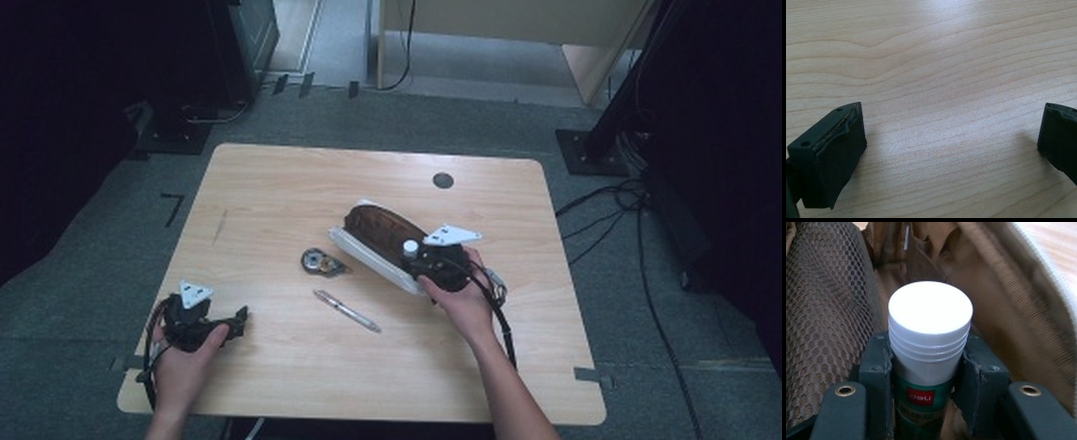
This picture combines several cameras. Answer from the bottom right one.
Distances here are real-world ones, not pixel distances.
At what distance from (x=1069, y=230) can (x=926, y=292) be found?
268 millimetres

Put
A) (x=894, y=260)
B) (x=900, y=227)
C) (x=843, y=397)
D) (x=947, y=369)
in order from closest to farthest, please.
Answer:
1. (x=843, y=397)
2. (x=947, y=369)
3. (x=900, y=227)
4. (x=894, y=260)

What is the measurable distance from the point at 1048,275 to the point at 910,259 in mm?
128

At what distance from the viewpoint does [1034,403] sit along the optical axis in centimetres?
6.7

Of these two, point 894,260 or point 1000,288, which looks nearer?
point 1000,288

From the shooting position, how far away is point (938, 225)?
0.134 m

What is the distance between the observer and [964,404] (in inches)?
3.43

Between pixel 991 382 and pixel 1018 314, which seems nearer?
pixel 991 382

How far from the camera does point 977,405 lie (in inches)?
3.09

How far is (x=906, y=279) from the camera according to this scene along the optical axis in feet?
0.741

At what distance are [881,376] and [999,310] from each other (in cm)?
5.9

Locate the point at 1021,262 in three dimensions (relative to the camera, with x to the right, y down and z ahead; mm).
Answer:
(32, -24, 92)

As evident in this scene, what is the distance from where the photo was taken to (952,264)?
0.135m

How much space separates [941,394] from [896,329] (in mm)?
31

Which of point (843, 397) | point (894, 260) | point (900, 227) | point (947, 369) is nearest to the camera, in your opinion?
point (843, 397)

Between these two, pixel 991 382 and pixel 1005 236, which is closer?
pixel 991 382

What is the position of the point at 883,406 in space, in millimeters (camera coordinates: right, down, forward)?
(-15, 24, 75)

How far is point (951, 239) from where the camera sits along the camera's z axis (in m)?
0.131

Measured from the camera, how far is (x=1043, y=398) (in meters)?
0.069

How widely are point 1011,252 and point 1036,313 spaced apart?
0.085ft

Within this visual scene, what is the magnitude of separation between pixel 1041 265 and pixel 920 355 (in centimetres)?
4.9

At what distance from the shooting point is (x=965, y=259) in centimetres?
12.4

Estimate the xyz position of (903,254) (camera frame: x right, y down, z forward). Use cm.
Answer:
(-2.5, -6.7, 21.5)
